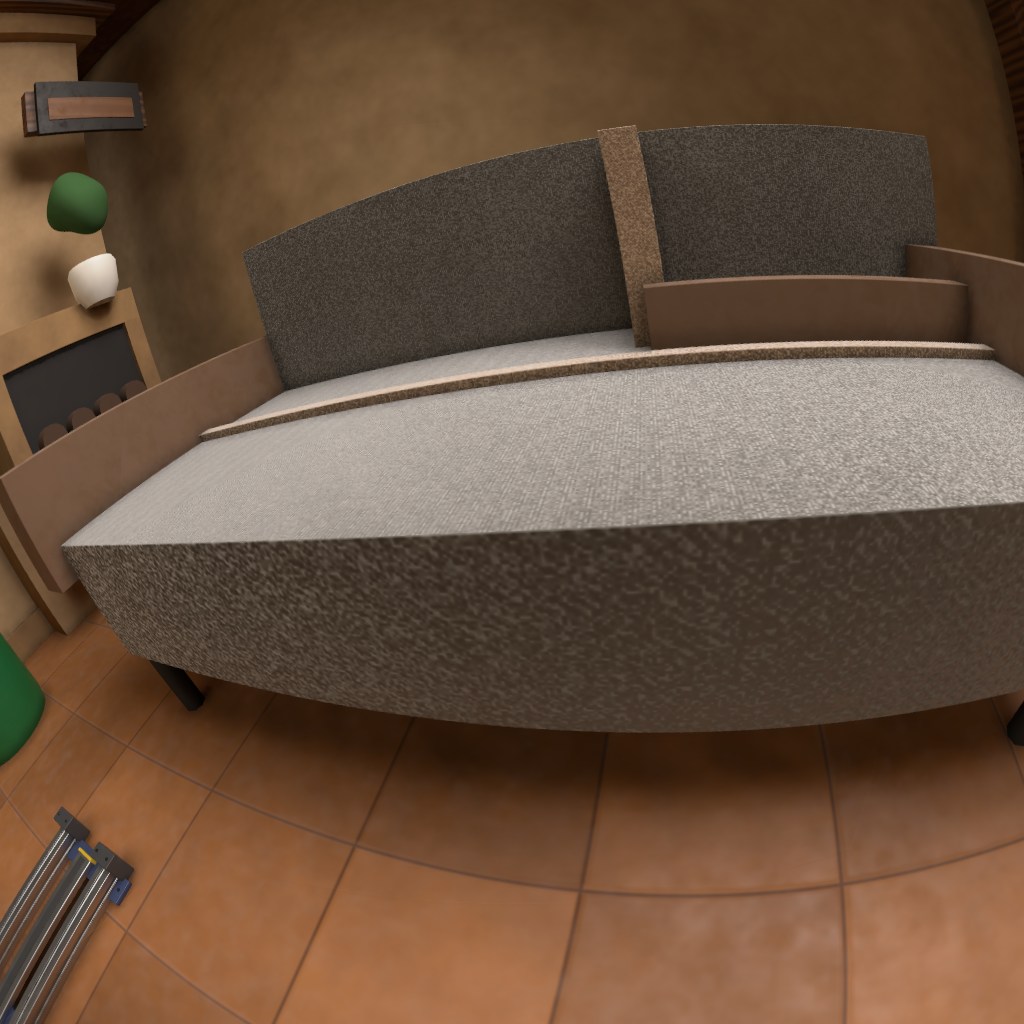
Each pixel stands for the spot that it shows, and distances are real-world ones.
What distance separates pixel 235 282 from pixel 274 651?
7.861 feet

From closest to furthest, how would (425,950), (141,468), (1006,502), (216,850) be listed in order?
(1006,502), (425,950), (216,850), (141,468)

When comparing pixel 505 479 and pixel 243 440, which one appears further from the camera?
pixel 243 440

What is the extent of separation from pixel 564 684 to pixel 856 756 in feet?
1.73

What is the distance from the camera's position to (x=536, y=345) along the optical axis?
107.8 cm

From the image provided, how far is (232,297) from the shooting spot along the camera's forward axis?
2.23 meters

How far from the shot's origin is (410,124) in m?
1.62

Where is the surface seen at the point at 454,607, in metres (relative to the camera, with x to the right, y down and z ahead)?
(-0.055, 0.092, 0.472)

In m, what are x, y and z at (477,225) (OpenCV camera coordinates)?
(-0.079, -0.658, 1.015)

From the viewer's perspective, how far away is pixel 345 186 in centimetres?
181.9

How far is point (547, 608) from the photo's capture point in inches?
17.48

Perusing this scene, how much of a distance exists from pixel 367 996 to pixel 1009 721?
1.07 m

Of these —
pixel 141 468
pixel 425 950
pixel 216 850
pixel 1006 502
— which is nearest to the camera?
pixel 1006 502

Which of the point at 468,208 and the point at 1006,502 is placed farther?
the point at 468,208

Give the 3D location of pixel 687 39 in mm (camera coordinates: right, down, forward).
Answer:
(667, -1796, 1204)

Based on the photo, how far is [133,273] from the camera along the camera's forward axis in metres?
2.26

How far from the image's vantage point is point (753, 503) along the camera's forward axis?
368 mm

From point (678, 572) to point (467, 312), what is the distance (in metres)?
0.94

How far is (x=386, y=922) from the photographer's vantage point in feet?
1.71

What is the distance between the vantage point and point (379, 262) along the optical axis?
1.11 m

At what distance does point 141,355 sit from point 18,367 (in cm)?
54.2

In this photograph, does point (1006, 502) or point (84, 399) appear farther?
point (84, 399)

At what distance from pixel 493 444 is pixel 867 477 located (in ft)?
1.34
